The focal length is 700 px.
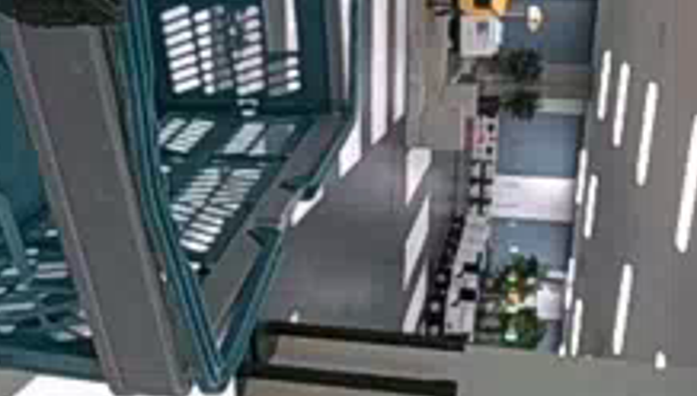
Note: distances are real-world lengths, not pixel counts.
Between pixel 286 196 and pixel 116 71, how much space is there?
8.09 inches

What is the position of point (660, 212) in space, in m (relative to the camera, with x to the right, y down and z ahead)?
(3.298, 0.154, 7.142)

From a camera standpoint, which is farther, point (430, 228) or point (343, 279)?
point (430, 228)

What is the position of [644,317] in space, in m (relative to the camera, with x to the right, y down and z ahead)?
(3.196, 1.296, 7.263)

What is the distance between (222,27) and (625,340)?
8413 millimetres

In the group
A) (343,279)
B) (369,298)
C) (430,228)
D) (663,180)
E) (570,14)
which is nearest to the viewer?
(343,279)

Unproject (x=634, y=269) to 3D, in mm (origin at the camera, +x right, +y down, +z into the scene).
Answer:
(3363, 847, 7929)

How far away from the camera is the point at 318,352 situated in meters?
3.204

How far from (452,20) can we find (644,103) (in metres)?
2.576

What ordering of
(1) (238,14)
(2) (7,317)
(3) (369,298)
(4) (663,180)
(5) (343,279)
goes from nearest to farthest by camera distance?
(2) (7,317), (1) (238,14), (5) (343,279), (3) (369,298), (4) (663,180)

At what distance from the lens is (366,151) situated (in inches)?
194.33

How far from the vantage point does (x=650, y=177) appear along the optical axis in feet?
25.449

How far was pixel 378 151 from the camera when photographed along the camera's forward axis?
17.664 ft

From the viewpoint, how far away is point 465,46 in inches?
343.94

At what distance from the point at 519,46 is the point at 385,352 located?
36.305 feet

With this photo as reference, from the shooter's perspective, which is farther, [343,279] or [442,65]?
[442,65]

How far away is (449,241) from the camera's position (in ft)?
38.379

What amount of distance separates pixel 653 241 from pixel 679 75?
68.68 inches

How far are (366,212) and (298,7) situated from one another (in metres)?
4.644

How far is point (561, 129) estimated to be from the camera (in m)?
13.269

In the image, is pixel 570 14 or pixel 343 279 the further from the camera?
pixel 570 14

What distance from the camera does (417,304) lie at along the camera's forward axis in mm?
8454

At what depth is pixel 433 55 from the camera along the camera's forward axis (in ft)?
24.564
